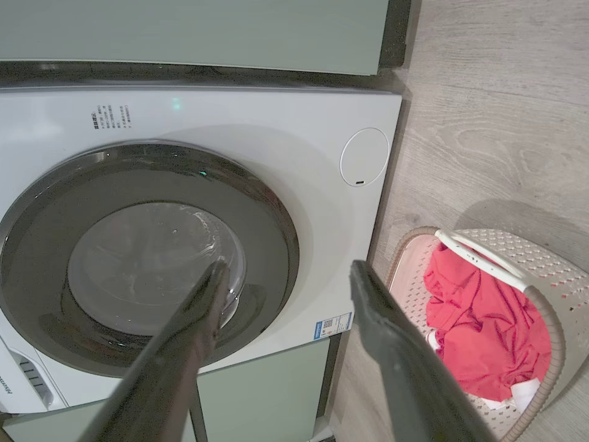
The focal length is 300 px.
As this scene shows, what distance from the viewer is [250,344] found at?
70.6 cm

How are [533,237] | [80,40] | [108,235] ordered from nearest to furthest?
1. [80,40]
2. [533,237]
3. [108,235]

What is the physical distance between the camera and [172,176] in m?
0.442

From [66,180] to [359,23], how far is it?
0.500 metres

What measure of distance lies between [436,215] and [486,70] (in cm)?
24.4

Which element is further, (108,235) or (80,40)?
(108,235)

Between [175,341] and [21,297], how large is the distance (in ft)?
1.769

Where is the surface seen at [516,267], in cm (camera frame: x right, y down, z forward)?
(23.0, 4.8, 31.4)

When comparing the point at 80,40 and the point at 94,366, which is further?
the point at 94,366

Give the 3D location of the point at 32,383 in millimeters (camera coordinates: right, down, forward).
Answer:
(-503, 313, 544)

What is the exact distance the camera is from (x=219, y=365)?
0.705 m

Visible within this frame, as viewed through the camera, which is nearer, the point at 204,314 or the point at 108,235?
the point at 204,314

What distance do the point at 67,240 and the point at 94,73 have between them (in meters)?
0.247

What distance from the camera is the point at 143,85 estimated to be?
1.369ft

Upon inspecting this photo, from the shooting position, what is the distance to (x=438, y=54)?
0.510 meters

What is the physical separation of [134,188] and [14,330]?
1.135 feet

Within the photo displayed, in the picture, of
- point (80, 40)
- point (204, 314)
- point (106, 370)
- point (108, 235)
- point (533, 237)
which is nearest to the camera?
point (204, 314)

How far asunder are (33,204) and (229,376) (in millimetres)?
575

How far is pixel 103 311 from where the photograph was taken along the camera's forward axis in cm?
54.0

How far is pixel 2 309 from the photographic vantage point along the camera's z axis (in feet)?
1.435

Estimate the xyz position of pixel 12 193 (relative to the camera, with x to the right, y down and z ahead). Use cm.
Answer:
(-39.7, -3.9, 40.0)

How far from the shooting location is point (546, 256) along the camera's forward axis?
356 mm

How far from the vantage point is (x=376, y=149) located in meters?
0.589
